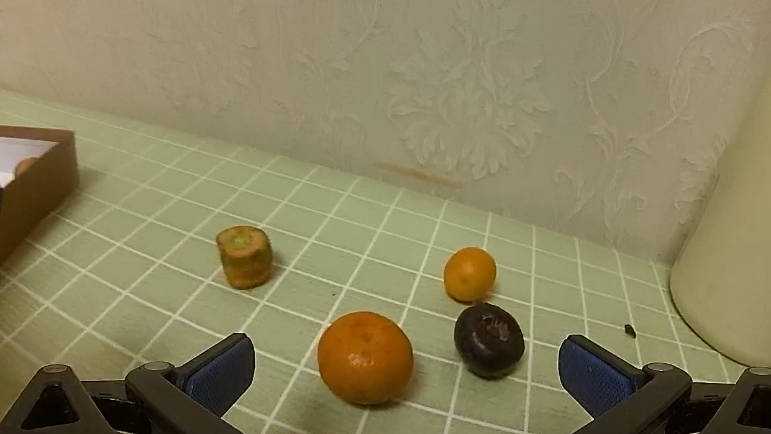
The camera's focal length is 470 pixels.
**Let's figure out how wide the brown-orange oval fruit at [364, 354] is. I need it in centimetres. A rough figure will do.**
Roughly 4 centimetres

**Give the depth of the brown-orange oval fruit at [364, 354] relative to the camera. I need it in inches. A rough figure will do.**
Roughly 8 inches

